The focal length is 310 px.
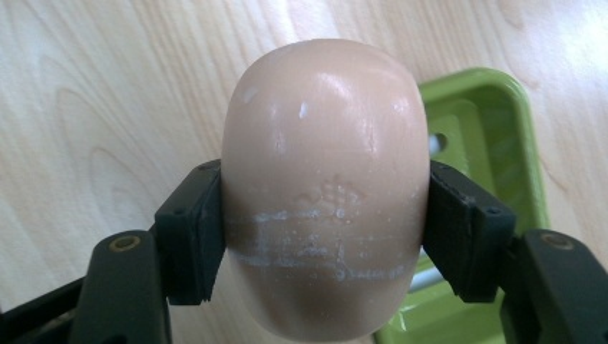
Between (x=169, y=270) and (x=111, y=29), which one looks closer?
(x=169, y=270)

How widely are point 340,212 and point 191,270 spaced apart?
1.42 inches

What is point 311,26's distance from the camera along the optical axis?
0.151 meters

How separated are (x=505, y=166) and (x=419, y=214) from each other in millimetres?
93

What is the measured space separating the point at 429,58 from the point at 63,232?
200 millimetres

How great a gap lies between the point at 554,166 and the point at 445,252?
0.149m

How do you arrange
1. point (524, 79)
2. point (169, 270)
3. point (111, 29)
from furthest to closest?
point (524, 79) > point (111, 29) > point (169, 270)

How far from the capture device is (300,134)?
0.073 m

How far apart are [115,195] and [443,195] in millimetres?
144

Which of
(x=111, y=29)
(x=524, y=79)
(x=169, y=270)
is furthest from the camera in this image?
(x=524, y=79)

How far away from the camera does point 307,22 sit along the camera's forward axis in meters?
0.150

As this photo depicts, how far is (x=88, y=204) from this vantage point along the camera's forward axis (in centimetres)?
14.7

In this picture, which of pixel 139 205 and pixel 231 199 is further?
pixel 139 205

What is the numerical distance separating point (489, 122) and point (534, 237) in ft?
0.318

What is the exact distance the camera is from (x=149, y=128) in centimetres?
14.7

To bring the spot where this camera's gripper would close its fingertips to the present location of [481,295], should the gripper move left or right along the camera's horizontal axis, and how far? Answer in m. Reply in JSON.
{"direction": "right", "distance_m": 0.033}

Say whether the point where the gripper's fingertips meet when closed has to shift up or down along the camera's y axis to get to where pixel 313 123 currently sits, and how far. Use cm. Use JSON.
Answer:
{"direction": "up", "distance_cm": 1.8}

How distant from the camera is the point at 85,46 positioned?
0.139 m

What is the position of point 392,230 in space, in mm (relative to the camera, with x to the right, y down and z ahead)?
(23, 15, 79)

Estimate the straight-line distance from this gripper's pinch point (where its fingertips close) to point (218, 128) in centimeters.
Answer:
6.9

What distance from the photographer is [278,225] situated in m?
0.077

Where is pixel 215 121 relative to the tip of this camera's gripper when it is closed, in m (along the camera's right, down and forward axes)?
(-0.051, -0.031, 0.038)

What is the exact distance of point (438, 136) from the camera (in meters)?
0.156

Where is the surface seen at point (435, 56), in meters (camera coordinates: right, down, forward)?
(0.068, -0.060, 0.161)

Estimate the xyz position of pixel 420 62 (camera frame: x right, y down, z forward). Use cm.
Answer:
(6.1, -5.7, 16.1)

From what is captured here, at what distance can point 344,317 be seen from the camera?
83mm

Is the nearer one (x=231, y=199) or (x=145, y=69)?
(x=231, y=199)
